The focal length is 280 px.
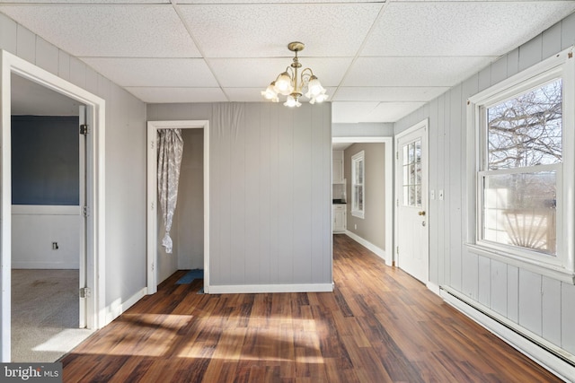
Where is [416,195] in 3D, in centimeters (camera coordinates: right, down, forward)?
(182, 5, 396)

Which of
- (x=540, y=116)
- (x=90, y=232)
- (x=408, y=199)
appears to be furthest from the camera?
(x=408, y=199)

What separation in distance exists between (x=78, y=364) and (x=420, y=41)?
132 inches

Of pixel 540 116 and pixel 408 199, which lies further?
pixel 408 199

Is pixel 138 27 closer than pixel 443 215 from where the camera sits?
Yes

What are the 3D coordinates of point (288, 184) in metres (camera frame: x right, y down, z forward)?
(0.02, -0.09, 3.38)

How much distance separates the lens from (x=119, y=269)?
9.24 ft

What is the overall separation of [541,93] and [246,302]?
126 inches

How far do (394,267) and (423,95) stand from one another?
264cm

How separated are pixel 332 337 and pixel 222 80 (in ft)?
8.30

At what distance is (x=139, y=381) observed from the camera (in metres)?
1.79

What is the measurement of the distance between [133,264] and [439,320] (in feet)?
10.4

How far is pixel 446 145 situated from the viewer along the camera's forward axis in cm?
314

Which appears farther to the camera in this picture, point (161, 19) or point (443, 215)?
point (443, 215)

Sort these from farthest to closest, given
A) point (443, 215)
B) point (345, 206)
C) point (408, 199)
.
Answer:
1. point (345, 206)
2. point (408, 199)
3. point (443, 215)

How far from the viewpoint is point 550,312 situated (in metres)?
1.92

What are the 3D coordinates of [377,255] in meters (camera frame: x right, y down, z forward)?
(1.69, 1.20, 5.26)

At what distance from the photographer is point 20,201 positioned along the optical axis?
4.38 metres

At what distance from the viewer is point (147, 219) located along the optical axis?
3.36 metres

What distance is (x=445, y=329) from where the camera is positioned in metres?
2.46

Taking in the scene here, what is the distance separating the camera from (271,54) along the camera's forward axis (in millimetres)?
2195

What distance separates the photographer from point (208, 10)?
5.51 feet

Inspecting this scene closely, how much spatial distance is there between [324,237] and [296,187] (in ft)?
2.27
